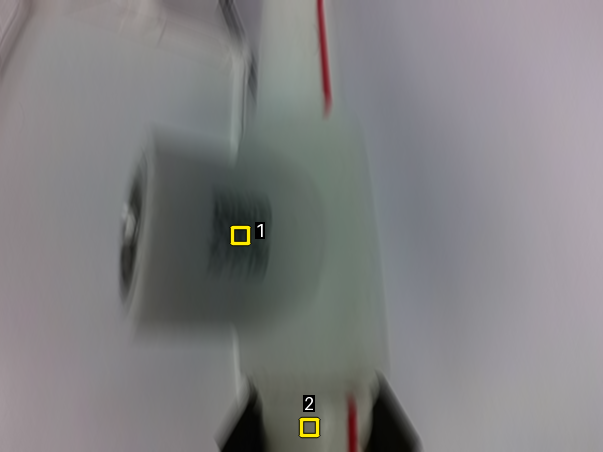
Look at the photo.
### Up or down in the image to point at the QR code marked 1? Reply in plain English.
Move up in the image.

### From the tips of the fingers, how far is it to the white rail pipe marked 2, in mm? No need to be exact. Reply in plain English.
I estimate 26 millimetres.

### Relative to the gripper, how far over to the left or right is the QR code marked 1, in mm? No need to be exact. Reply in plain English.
About 16 millimetres left.

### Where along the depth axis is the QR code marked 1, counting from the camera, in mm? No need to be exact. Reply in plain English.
The QR code marked 1 sits about 64 millimetres away.

